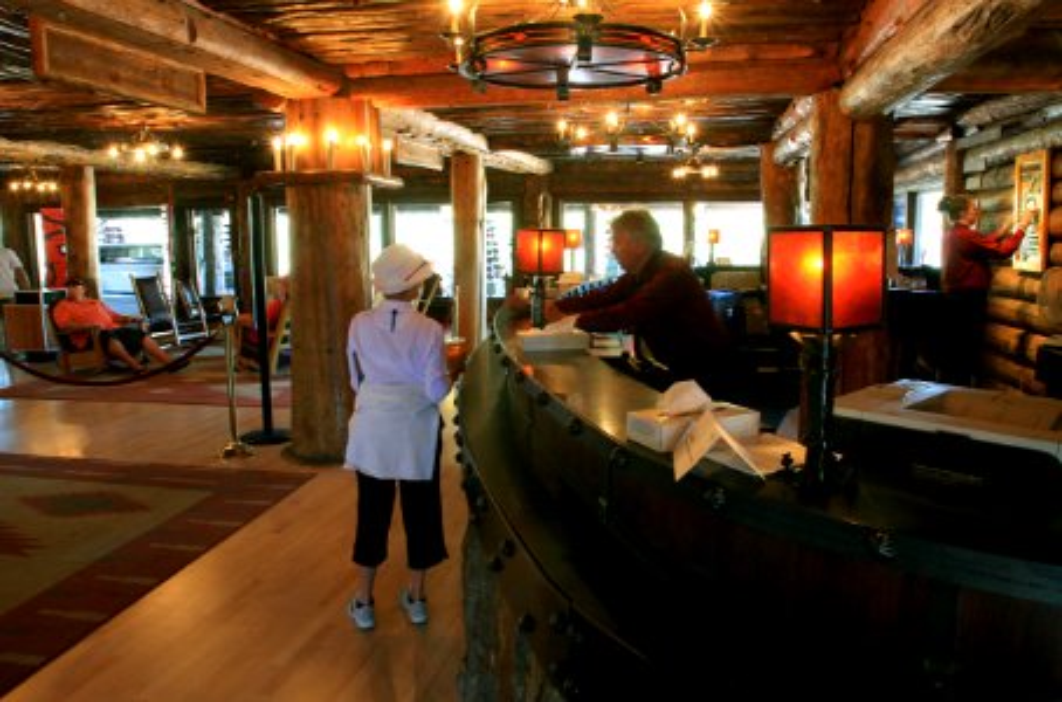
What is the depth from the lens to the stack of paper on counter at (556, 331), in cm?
411.3
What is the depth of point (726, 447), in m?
1.86
